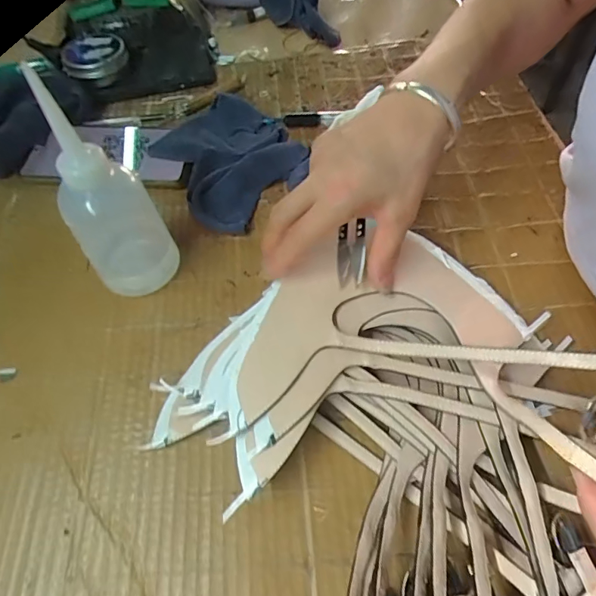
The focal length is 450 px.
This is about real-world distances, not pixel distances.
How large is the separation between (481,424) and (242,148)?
1.020 feet

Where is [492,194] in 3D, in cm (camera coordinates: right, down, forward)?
(17.7, -9.5, 40.7)

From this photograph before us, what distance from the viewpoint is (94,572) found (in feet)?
0.867

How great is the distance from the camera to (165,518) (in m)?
0.279

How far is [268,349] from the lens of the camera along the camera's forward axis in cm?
34.4

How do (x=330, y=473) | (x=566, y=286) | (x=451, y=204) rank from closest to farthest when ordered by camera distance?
(x=330, y=473)
(x=566, y=286)
(x=451, y=204)

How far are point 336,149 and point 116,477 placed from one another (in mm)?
256

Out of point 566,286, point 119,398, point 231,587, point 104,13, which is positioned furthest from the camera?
point 104,13

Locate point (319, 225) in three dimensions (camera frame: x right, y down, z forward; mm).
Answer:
(14, -48, 291)

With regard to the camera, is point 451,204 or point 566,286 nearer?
point 566,286

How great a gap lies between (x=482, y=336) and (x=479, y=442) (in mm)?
76

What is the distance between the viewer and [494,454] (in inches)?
10.61

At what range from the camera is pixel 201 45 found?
1.700ft

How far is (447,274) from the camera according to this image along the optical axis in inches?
13.20

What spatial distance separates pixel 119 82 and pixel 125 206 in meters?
0.255

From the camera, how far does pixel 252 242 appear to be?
0.386 meters

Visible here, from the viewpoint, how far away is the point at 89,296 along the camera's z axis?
0.368m

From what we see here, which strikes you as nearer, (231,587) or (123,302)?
(231,587)

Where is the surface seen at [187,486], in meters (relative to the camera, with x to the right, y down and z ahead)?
(-0.071, 0.121, 0.286)

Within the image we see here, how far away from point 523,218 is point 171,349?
1.043 ft

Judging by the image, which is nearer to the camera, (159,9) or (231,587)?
(231,587)

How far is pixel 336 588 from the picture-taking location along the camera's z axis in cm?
25.4

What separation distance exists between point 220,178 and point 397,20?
1.315ft
